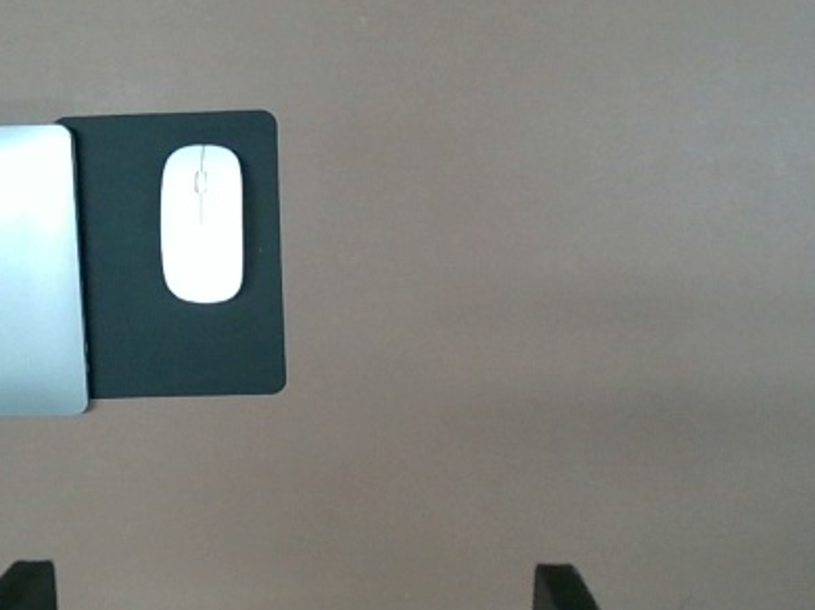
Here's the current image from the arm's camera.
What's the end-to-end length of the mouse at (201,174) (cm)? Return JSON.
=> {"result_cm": 11.4}
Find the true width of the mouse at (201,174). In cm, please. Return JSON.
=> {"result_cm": 5.7}
